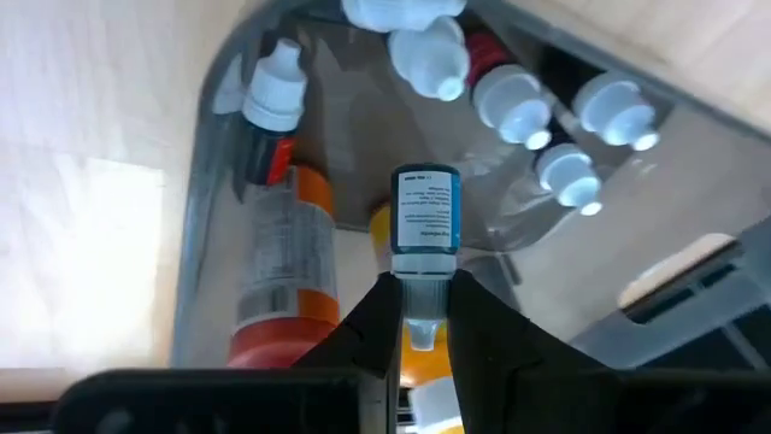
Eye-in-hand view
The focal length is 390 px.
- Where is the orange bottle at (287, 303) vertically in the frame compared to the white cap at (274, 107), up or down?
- down
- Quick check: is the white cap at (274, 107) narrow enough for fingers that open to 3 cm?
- yes
